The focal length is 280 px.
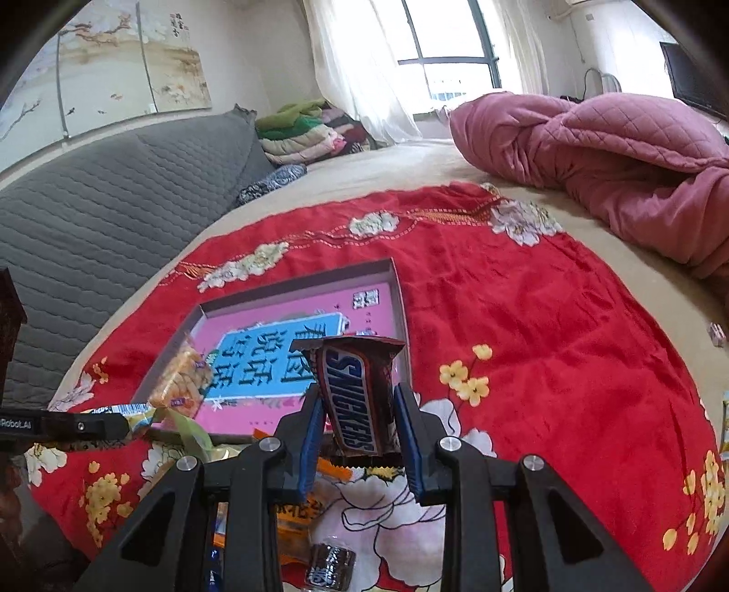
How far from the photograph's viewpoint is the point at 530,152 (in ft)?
1.586

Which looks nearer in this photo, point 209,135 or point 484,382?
point 484,382

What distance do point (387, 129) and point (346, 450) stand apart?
271.3 cm

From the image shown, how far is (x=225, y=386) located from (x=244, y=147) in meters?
1.624

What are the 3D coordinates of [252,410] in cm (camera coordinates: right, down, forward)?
(-9.9, 8.4, 23.2)

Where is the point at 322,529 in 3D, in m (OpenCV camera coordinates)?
(-0.025, 0.135, 0.141)

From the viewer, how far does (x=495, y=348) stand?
0.728 ft

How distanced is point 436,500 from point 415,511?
0.328 ft

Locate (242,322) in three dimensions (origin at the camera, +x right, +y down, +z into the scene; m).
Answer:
(-0.164, 0.005, 0.360)

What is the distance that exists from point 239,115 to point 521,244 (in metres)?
1.919

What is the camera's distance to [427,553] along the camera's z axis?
110mm

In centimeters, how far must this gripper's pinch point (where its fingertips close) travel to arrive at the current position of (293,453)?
5.8

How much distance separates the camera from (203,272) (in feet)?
1.816

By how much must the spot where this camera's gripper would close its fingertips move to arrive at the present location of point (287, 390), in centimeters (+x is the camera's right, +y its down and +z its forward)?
(-6.9, 2.9, 11.4)

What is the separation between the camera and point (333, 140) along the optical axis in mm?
1617

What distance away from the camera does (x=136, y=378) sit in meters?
0.320

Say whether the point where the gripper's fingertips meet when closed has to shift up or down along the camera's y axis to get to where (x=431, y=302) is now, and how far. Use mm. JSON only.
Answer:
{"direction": "up", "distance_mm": 53}

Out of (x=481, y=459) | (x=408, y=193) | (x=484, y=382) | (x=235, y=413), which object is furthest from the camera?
(x=408, y=193)

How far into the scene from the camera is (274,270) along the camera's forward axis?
1.484 feet

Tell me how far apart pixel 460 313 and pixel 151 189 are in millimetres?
1094

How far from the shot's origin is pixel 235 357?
30.0 centimetres

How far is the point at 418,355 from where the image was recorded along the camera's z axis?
239 mm

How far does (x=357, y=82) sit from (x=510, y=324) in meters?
2.768

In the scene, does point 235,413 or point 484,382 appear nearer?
point 484,382

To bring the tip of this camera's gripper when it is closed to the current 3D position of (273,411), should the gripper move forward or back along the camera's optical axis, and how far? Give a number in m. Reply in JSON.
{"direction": "forward", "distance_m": 0.097}

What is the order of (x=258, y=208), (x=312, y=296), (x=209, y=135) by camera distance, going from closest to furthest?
(x=312, y=296)
(x=258, y=208)
(x=209, y=135)

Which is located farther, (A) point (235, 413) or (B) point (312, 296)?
(B) point (312, 296)
